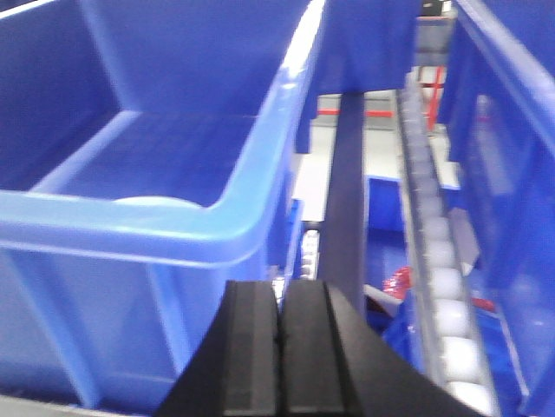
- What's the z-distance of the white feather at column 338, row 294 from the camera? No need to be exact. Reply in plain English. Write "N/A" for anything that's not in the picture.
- N/A
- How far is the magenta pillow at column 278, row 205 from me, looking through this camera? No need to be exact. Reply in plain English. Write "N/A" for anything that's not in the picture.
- N/A
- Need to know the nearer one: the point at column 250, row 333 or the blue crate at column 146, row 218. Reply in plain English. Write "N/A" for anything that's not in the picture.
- Closer: the point at column 250, row 333
